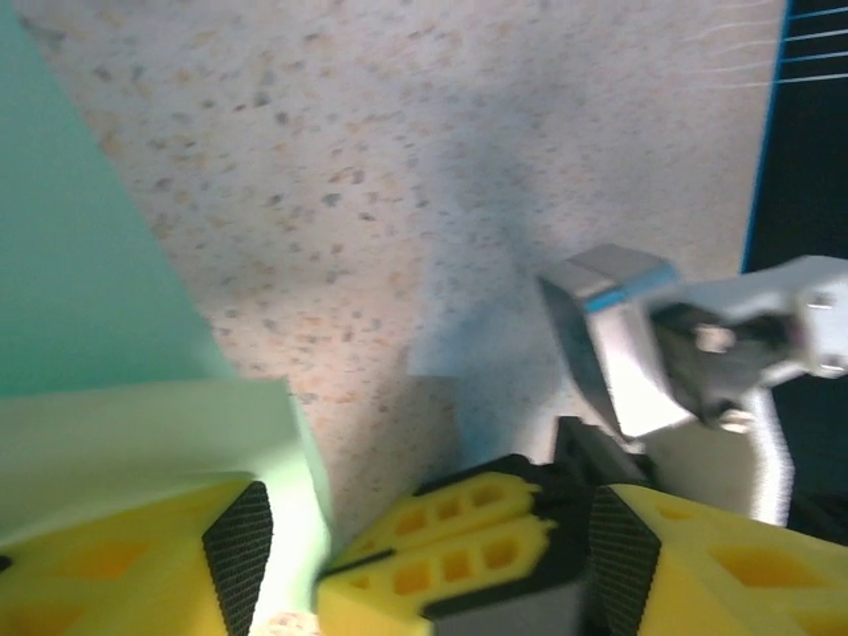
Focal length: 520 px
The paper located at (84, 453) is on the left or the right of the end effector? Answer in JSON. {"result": "left"}
